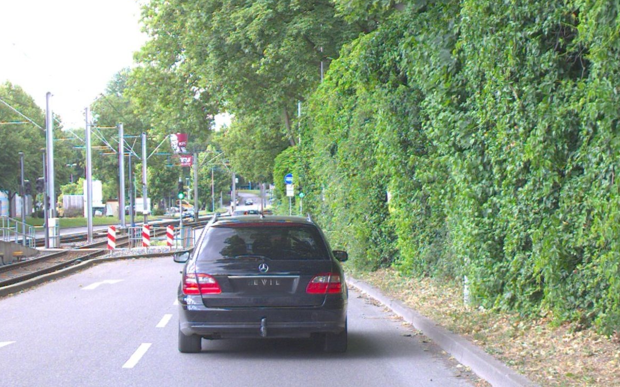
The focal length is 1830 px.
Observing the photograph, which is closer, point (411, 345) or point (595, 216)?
point (595, 216)

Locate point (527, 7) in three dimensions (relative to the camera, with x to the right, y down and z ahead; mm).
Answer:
(2068, -1755, 17490)

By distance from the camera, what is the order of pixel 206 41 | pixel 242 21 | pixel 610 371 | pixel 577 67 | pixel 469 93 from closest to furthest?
pixel 610 371, pixel 577 67, pixel 469 93, pixel 242 21, pixel 206 41

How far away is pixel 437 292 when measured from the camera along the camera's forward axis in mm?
29308

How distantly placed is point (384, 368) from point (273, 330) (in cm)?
115

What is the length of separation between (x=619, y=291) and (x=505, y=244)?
512 centimetres

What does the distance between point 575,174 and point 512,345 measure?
5.95 ft

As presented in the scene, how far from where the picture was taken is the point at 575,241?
58.7 feet

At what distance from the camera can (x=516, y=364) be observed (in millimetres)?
16385

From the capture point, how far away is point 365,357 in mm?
19084

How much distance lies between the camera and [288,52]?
6244 centimetres

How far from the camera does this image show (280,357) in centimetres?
1904

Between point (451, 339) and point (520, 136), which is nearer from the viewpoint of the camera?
point (520, 136)

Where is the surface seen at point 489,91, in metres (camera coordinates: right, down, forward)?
(2.14, -1.21, 21.89)

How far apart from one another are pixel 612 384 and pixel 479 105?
28.9ft

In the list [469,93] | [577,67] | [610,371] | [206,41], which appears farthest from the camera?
[206,41]

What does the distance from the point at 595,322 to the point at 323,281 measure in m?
2.68

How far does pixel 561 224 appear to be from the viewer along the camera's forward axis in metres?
18.8

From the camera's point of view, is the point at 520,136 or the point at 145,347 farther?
the point at 145,347

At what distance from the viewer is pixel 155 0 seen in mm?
73041

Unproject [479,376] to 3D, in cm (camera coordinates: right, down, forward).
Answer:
(158, 168, 1702)

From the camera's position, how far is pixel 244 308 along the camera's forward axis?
711 inches

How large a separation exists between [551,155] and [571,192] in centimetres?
79
